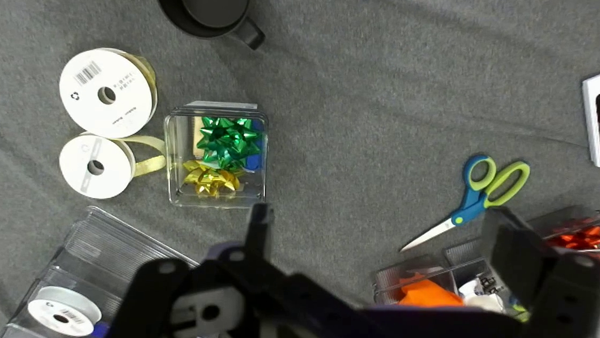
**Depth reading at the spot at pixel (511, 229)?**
13.7 cm

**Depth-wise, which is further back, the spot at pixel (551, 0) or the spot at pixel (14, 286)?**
The spot at pixel (14, 286)

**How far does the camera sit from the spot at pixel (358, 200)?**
54.0 cm

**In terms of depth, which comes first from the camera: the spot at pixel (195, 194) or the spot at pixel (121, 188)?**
The spot at pixel (195, 194)

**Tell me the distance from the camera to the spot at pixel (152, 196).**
52.0 cm

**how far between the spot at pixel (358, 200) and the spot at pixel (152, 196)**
27.6 cm

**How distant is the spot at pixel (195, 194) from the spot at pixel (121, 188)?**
13.3 cm

